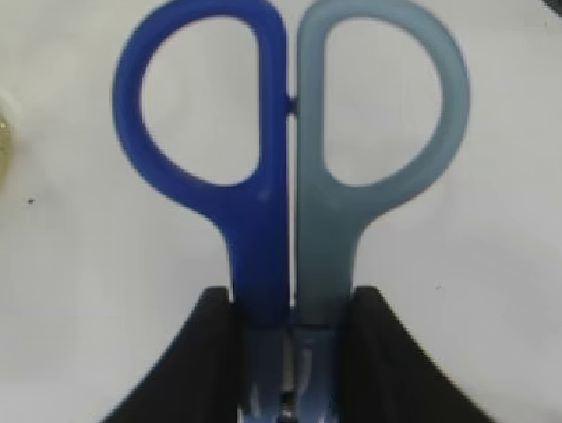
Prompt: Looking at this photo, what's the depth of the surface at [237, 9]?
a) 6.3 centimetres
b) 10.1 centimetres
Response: b

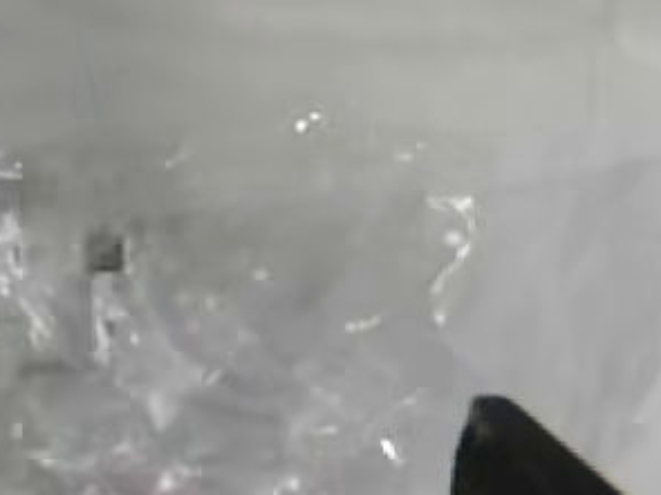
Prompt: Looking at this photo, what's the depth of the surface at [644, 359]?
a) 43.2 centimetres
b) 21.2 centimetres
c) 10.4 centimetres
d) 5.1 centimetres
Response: b

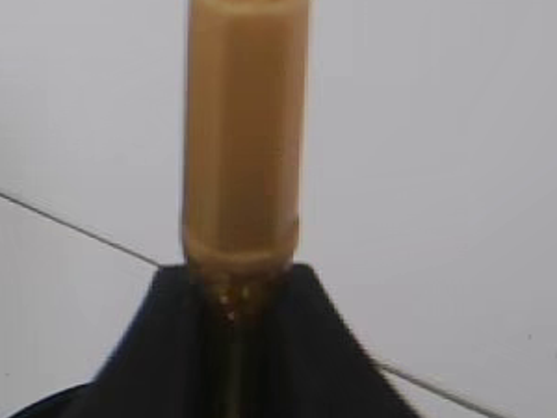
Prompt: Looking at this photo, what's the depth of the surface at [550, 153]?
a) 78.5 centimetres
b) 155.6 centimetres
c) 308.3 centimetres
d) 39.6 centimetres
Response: d

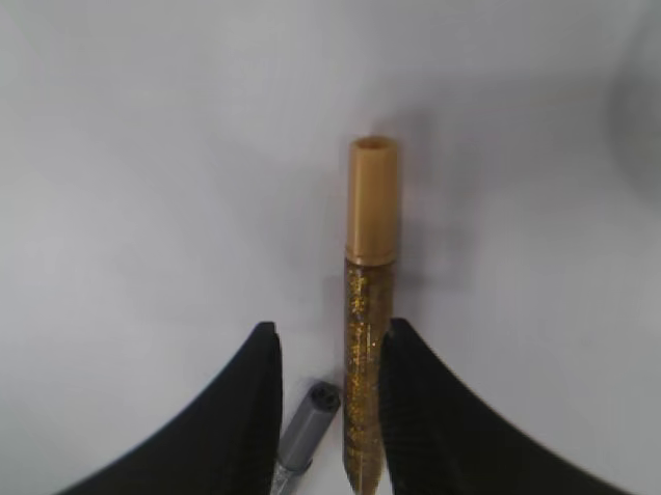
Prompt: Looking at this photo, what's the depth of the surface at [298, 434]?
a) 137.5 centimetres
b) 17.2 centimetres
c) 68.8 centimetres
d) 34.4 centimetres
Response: b

